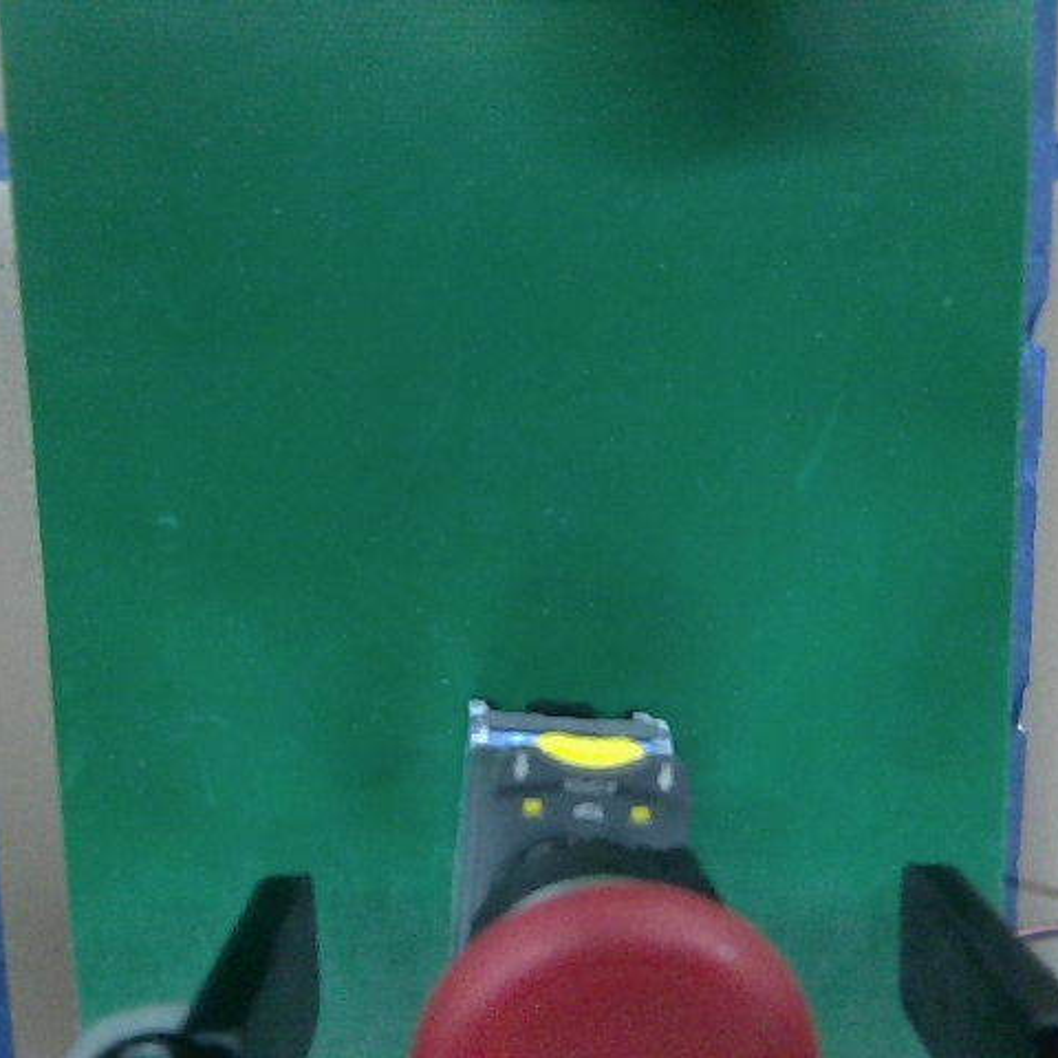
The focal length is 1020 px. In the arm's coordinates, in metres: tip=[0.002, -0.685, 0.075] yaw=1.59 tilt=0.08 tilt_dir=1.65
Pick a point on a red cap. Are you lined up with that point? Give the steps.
Red cap: at (607, 986)
Spot straight below the gripper: (604, 905)
Gap right in the image ≈ -0.006 m
Gap up in the image ≈ 0.009 m, after correcting for the viewing angle (in raw pixels, the point is below the landing spot)
Image right, in the arm's axes = (cos(yaw), sin(yaw)) = (cos(1.59), sin(1.59)) = (-0.019, 1.000)
Image up, in the arm's axes = (-sin(yaw), cos(yaw)) = (-1.000, -0.019)
Move = gap right × image right + gap up × image up = -0.006 × (-0.019, 1.000) + 0.009 × (-1.000, -0.019) = (-0.009, -0.006) m
Target = tip + move = (0.002, -0.685) + (-0.009, -0.006) = (-0.007, -0.691) m
Distance to move = √((-0.009)² + (-0.006)²) = 0.011 m
Lined up (within 0.02 m)? 0.011 < 0.02, so yes
